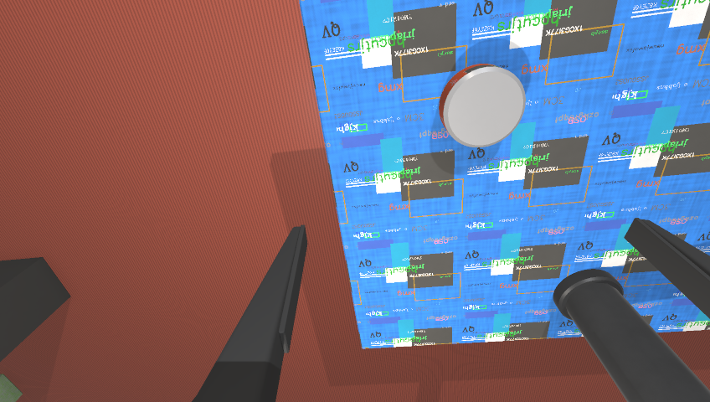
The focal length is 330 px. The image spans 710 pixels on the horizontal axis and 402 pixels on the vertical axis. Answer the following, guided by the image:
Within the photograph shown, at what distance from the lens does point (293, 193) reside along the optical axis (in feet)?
4.025

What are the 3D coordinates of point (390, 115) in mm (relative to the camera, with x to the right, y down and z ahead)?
(42, -100, 391)

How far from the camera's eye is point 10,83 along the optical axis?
1.072 meters

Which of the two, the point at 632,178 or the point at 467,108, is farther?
the point at 632,178

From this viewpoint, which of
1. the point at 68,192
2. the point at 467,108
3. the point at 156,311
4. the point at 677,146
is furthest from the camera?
the point at 156,311

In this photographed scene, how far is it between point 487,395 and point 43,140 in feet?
7.453

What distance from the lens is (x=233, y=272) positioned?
142.2cm

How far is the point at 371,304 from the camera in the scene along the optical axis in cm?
53.7

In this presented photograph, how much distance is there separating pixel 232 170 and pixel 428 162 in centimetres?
94.2

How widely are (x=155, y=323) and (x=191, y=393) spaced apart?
0.555 meters

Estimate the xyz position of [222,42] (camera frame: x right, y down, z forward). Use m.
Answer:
(-0.396, -0.474, 0.991)

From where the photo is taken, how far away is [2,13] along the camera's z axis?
0.976 meters

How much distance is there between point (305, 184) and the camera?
120.8 cm

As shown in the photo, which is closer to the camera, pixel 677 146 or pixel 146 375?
pixel 677 146

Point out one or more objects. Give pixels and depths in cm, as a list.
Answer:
- can (481, 105): 34.7 cm

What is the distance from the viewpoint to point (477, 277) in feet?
1.649

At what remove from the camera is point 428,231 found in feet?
1.529

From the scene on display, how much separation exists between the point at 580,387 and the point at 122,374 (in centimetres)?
242.1
